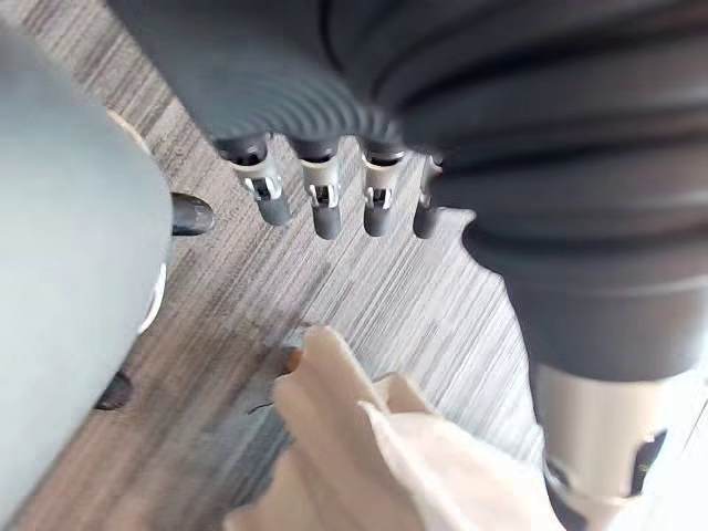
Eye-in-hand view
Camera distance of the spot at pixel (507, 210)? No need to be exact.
From where the picture was taken, the spot at pixel (507, 210) is about 6 cm away.
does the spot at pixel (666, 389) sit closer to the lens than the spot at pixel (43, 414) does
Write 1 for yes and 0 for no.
1
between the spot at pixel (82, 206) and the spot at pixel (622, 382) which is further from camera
Of the spot at pixel (82, 206) and the spot at pixel (622, 382), the camera is farther from the spot at pixel (82, 206).
